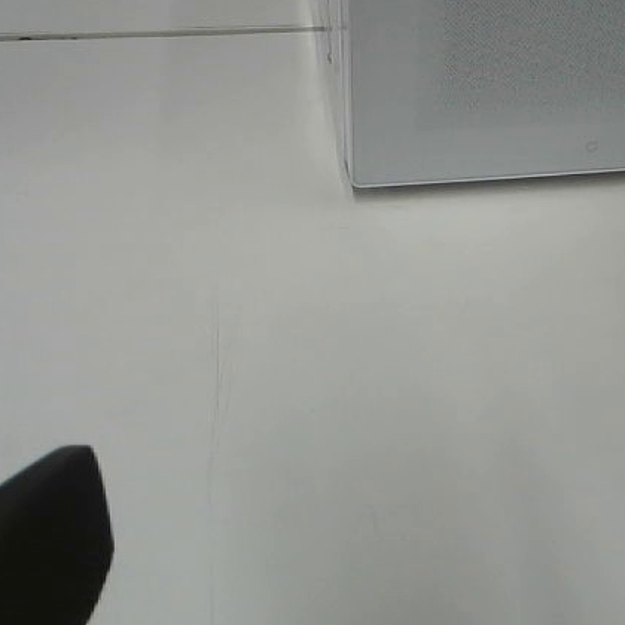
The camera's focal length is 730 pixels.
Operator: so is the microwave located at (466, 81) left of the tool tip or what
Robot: No.
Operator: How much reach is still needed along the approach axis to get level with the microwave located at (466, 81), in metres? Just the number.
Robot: 0.376
